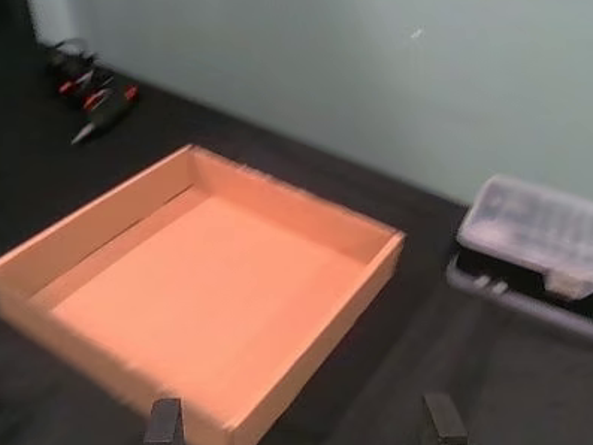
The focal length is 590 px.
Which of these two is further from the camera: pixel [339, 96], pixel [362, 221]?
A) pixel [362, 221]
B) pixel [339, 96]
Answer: B)
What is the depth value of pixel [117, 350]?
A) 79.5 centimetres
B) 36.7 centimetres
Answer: B)
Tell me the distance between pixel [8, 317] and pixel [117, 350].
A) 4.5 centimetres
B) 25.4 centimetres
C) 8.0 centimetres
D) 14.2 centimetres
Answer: C)
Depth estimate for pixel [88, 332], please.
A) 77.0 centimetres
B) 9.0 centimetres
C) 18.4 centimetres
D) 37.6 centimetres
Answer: D)
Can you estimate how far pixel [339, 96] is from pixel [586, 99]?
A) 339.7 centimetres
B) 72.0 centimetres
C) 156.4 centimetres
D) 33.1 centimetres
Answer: D)
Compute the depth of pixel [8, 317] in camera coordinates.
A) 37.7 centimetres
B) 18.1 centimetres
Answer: A)
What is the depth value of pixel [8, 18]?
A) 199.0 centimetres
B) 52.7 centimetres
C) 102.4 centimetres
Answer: C)
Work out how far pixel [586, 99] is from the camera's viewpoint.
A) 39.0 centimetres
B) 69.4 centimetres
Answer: B)
